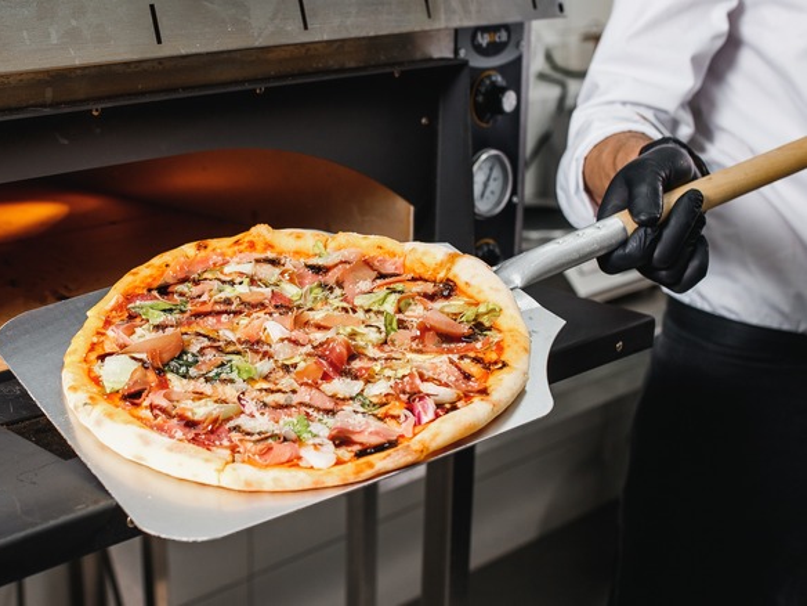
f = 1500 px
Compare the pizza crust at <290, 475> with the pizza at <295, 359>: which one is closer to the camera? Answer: Going with the pizza crust.
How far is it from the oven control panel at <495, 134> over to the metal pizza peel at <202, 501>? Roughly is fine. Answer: They're about 53 centimeters apart.
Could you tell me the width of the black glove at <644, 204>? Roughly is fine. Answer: Something like 12 centimeters.
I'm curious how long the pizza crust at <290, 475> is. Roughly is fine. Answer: About 32 centimeters, I think.
